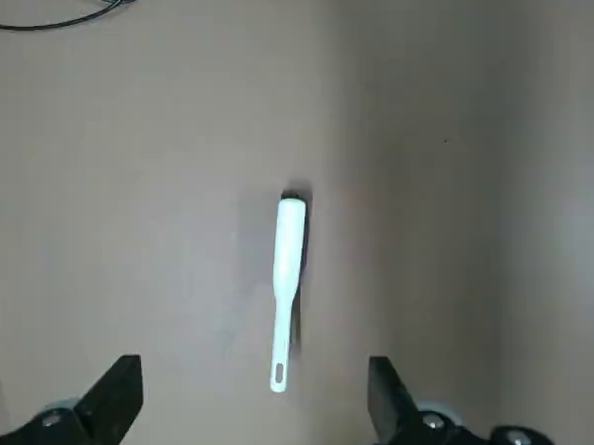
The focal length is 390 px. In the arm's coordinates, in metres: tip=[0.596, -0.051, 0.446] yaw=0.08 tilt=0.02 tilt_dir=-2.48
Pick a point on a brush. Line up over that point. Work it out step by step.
Brush: pixel (286, 293)
Spot straight below the gripper: (281, 234)
Offset right in the picture ~ 0.008 m
Offset up in the picture ~ -0.086 m
Picture right, in the arm's axes = (cos(yaw), sin(yaw)) = (cos(0.08), sin(0.08)) = (0.997, 0.080)
Picture up, in the arm's axes = (-sin(yaw), cos(yaw)) = (-0.080, 0.997)
Move = offset right * picture right + offset up * picture up = 0.008 * (0.997, 0.080) + (-0.086) * (-0.080, 0.997) = (0.015, -0.085) m
Goal = tip + move = (0.596, -0.051) + (0.015, -0.085) = (0.611, -0.136) m
Distance to move = sqrt(0.015**2 + (-0.085)**2) = 0.086 m
Lined up before the move (within 0.02 m)? 0.086 >= 0.02, so no
